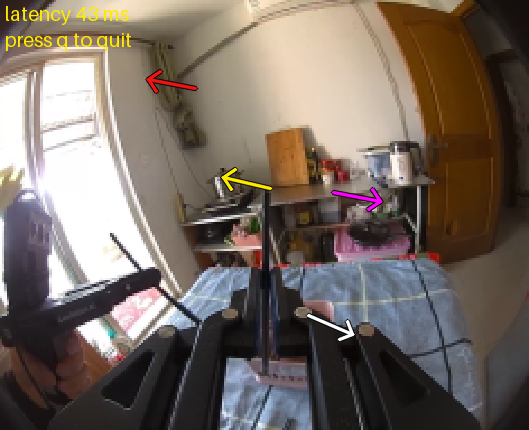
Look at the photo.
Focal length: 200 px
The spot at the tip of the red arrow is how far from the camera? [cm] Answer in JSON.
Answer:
{"answer_cm": 120}
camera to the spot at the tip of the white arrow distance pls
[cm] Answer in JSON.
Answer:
{"answer_cm": 7}
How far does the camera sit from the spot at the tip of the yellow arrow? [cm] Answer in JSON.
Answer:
{"answer_cm": 147}
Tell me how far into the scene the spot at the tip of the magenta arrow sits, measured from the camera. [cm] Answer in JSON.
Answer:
{"answer_cm": 130}
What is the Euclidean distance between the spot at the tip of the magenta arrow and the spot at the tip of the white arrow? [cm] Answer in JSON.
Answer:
{"answer_cm": 149}
